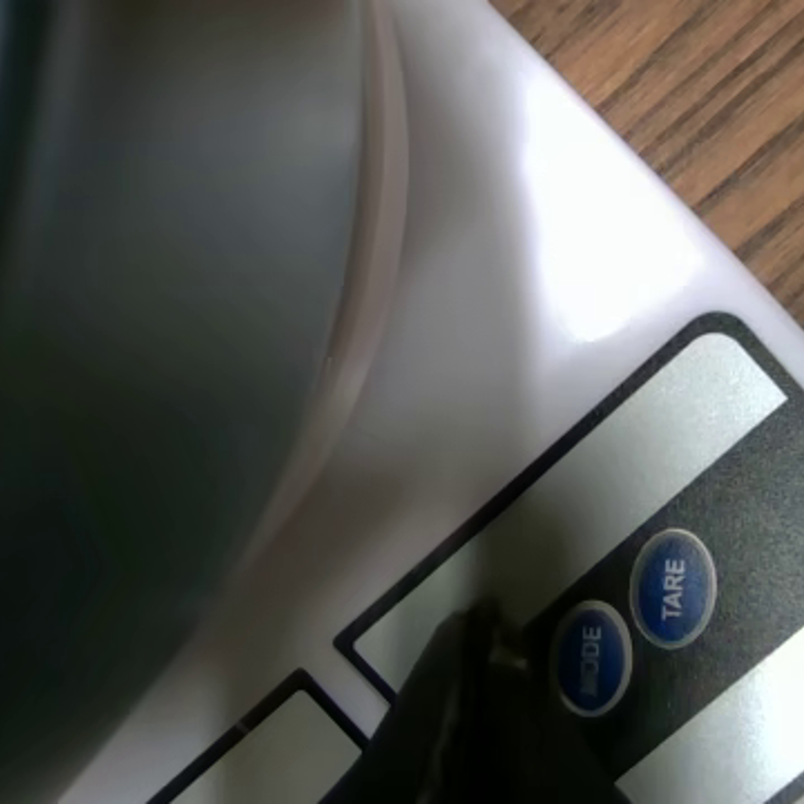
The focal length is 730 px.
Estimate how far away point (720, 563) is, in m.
0.093
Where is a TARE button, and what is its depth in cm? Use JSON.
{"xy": [673, 577], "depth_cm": 9.4}
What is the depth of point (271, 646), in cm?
9.9
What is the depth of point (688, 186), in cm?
11.3
